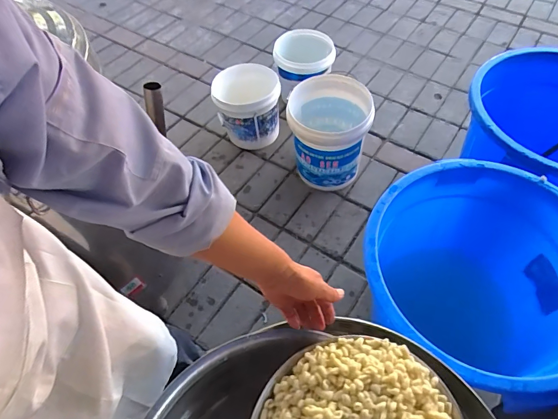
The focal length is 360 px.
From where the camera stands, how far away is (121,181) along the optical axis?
32.4cm

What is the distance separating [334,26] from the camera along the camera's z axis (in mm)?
2162

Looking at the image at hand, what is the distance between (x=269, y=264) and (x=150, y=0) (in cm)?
246.9

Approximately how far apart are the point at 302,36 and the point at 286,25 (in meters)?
0.646

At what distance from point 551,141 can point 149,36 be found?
202.9cm

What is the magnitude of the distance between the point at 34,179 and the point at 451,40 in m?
2.389

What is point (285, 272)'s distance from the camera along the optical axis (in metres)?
0.478

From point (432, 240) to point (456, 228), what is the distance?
0.072m

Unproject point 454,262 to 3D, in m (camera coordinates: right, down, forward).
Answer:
(0.501, 0.150, 0.984)

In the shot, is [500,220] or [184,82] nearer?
[500,220]

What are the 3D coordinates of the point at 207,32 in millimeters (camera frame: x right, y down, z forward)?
(-417, -1042, 2189)

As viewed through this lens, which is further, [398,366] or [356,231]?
[356,231]

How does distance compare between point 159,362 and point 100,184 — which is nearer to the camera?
point 100,184

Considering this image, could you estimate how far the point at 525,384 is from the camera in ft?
1.856

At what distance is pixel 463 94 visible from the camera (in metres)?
1.747

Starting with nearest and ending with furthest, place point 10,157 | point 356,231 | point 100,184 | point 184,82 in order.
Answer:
point 10,157 → point 100,184 → point 356,231 → point 184,82

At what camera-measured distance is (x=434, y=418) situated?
41.1 cm

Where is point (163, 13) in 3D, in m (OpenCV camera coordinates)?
(-0.698, -1.197, 2.294)

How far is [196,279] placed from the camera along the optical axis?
1314 millimetres

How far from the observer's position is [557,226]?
0.802 meters

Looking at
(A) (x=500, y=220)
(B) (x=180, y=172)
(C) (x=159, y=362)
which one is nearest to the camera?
(B) (x=180, y=172)

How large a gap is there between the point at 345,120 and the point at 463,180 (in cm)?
66.1

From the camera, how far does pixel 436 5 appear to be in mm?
2404
